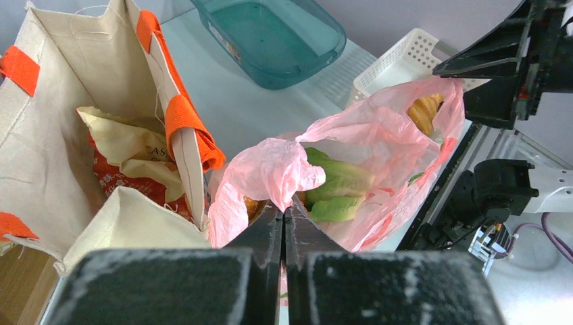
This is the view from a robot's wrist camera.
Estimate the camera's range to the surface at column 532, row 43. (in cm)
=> 28.6 centimetres
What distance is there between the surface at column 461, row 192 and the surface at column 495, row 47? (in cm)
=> 32.9 centimetres
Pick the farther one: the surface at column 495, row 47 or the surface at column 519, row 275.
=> the surface at column 519, row 275
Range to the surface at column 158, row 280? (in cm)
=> 3.2 centimetres
